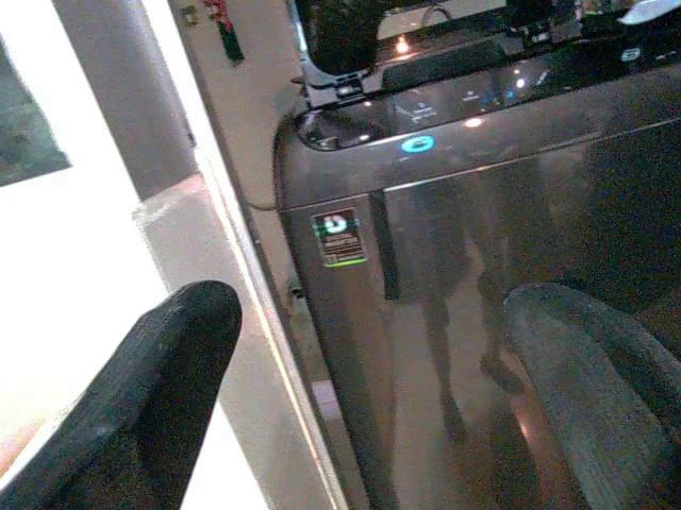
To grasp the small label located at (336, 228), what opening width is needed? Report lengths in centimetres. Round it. 4 centimeters
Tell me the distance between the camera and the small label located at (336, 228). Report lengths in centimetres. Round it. 43 centimeters
